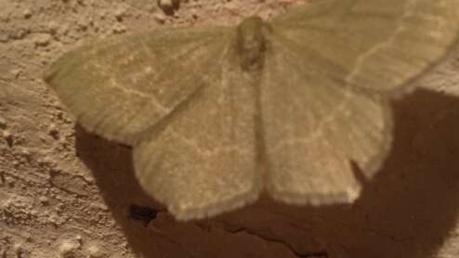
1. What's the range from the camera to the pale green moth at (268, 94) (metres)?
0.071
